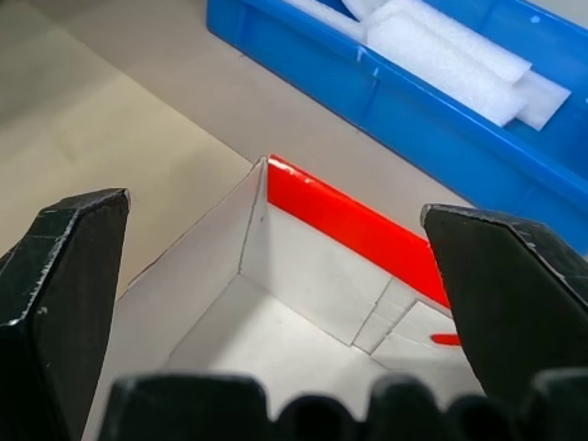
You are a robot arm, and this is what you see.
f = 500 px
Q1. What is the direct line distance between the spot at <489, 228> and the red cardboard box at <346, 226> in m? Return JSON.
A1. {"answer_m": 0.123}

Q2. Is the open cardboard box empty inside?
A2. Yes, there is nothing to be seen inside the part of the box in view.

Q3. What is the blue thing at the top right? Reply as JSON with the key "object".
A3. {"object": "plastic bin"}

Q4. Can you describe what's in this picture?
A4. A gripper's dark jaws are held over an open, empty white cardboard box with a red strip along one edge, with a blue plastic bin holding white foam-like material nearby on a beige surface.

